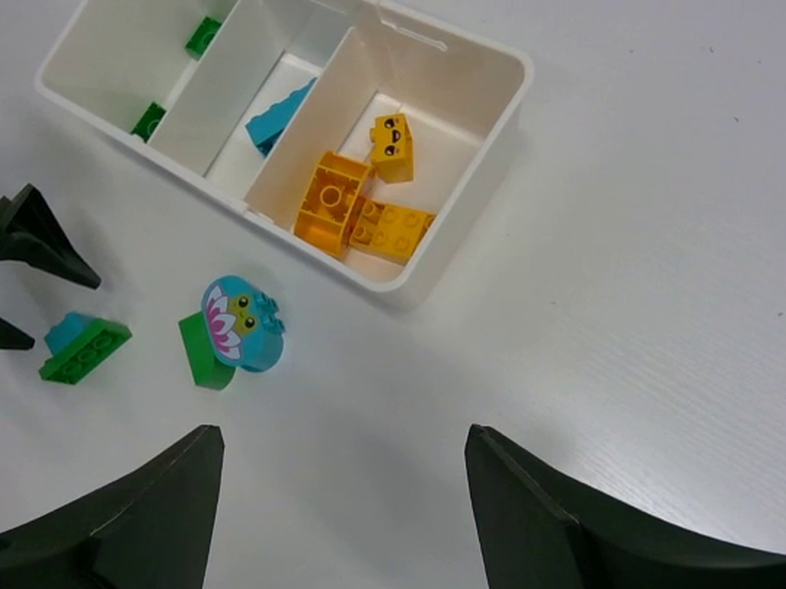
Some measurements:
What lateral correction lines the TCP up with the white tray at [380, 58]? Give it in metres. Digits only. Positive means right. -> +0.023
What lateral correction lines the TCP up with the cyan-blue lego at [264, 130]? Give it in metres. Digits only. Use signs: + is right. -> -0.056
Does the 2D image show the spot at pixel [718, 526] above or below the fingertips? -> below
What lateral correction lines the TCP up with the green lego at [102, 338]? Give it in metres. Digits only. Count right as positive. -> -0.179
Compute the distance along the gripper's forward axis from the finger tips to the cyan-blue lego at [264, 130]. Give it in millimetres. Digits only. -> 290
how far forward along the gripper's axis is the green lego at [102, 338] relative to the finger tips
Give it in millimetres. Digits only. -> 204
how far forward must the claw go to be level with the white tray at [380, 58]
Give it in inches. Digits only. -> 11.8
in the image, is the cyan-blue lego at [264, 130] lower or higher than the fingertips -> higher
